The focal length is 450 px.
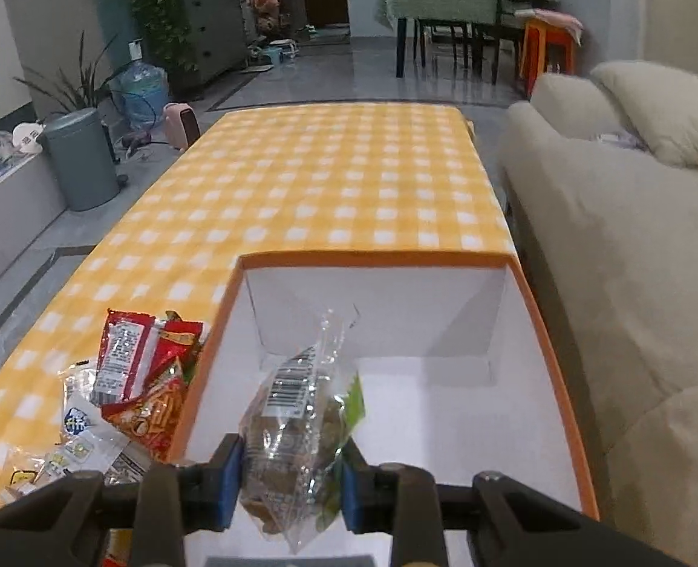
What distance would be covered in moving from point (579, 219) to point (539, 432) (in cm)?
56.7

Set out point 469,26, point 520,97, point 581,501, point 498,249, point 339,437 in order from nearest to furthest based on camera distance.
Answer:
1. point 339,437
2. point 581,501
3. point 498,249
4. point 520,97
5. point 469,26

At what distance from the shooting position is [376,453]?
0.324 metres

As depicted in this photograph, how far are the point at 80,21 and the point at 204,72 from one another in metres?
1.094

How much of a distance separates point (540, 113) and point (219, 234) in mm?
930

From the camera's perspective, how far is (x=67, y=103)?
1771mm

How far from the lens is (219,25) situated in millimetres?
3047

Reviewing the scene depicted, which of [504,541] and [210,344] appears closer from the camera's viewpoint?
[504,541]

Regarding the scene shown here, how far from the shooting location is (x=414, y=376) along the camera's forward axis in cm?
38.0

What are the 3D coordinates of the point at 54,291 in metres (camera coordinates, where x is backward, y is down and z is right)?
(-1.197, 0.003, -0.907)

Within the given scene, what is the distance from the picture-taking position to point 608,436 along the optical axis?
48.7cm

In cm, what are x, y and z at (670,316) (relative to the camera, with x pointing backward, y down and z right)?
(-46.5, 2.6, 40.8)

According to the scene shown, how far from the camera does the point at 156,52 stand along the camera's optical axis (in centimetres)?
258.2

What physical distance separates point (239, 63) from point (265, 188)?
3.434m

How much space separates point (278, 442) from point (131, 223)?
0.627 m

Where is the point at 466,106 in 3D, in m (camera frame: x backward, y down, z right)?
(-2.523, -1.071, 0.720)

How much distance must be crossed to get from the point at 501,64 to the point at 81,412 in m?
3.994

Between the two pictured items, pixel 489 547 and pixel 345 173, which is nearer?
pixel 489 547

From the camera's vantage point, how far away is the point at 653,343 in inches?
17.95

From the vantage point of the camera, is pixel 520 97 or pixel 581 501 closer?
pixel 581 501

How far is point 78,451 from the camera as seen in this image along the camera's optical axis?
0.260 meters

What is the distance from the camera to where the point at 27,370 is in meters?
0.397

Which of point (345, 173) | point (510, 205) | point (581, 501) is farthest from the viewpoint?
point (510, 205)
